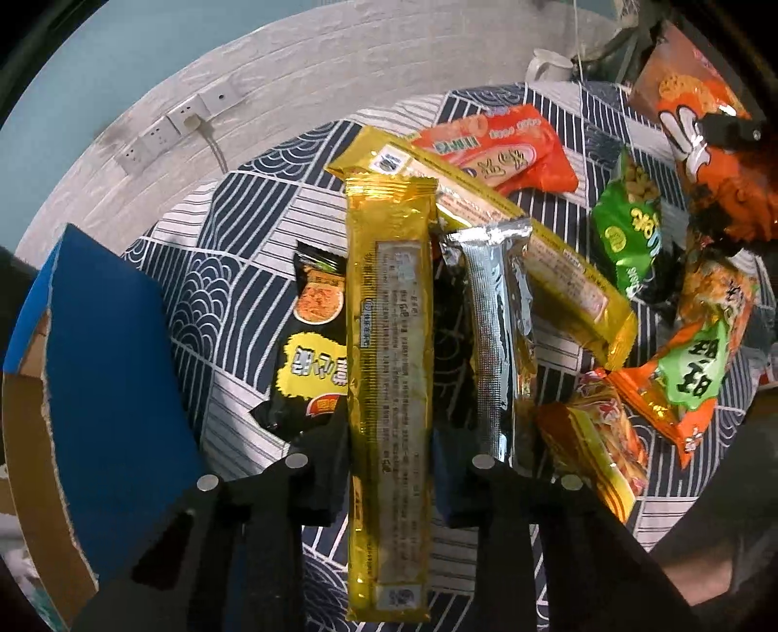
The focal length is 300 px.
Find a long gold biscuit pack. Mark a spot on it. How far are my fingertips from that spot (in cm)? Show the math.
Where the fingertips would meet: at (386, 405), depth ≈ 13.1 cm
Long gold biscuit pack: at (389, 369), depth ≈ 10.1 cm
Forward = object depth - fingertip depth = 10.1 - 13.1 = -3.0 cm
Right of the fingertips ≈ 0.1 cm
Down from the fingertips ≈ -2.1 cm
Distance = sqrt(forward^2 + right^2 + down^2) = sqrt((-3.0)^2 + 0.1^2 + (-2.1)^2) = 3.7 cm
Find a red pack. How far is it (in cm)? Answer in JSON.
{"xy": [495, 145], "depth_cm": 17.4}
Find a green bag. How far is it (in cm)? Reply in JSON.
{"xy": [627, 233], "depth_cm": 14.3}
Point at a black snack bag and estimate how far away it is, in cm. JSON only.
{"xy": [311, 350], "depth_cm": 12.9}
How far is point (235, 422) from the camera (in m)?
0.157
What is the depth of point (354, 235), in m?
0.109
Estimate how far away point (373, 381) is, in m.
0.100
